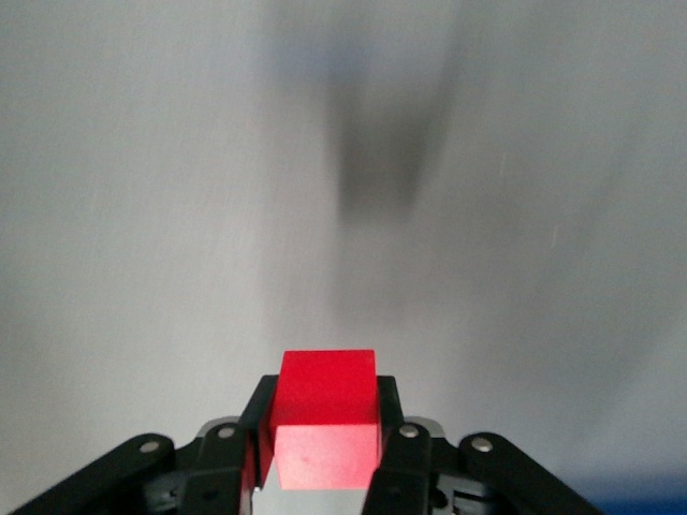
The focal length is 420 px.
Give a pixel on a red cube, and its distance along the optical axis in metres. column 325, row 418, 0.131 meters
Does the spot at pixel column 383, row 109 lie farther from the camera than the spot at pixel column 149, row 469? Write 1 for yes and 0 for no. 1
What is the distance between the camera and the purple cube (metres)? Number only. purple cube not found
